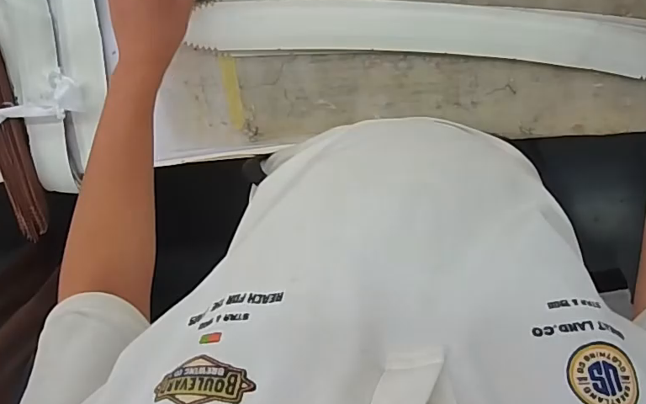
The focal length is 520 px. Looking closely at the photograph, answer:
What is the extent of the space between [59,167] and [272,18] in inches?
12.96

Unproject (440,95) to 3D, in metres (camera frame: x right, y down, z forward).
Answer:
(0.132, -0.119, 0.562)

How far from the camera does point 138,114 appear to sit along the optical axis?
1.432 ft

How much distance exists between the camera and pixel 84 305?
0.334 m

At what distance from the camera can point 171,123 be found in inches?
23.35

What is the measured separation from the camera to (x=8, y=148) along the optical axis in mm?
563

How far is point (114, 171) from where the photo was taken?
42.3 centimetres

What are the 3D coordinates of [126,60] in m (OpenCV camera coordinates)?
(-0.176, -0.127, 0.433)

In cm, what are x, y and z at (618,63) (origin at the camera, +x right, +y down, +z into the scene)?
(34.5, -15.6, 51.6)

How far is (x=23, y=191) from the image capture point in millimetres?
591

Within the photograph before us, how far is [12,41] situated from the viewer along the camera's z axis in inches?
20.32

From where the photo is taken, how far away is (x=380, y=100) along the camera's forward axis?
0.572m

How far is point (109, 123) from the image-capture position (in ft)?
1.418

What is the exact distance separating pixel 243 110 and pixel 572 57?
0.383 metres
